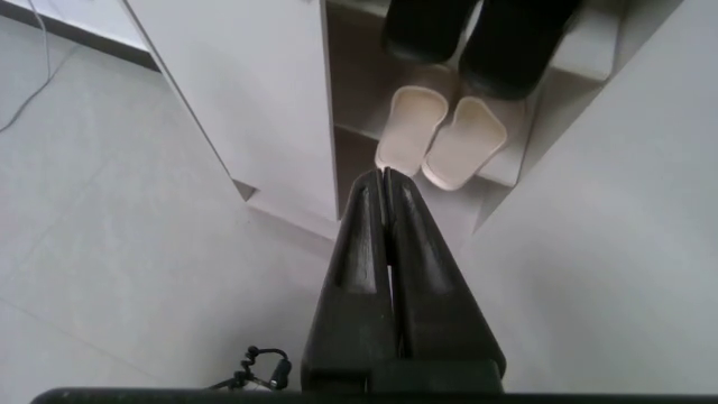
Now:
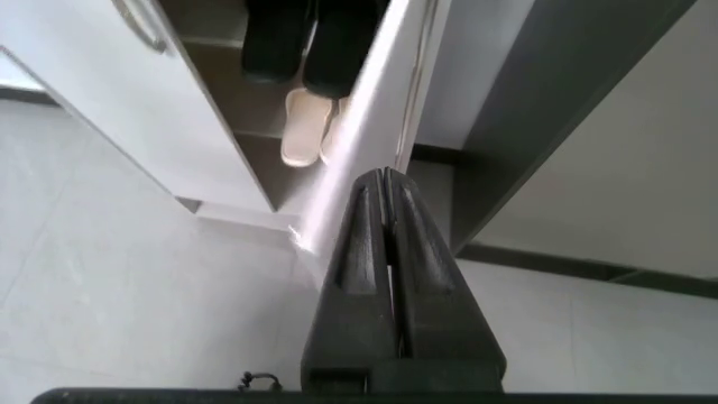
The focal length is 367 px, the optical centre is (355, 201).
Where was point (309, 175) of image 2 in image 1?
hidden
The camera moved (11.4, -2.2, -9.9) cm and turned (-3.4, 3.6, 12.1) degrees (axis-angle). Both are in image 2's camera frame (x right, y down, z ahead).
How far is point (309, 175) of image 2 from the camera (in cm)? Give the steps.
Match in image 1: hidden, so can't triangulate
Depth by eye ≈ 94.4 cm
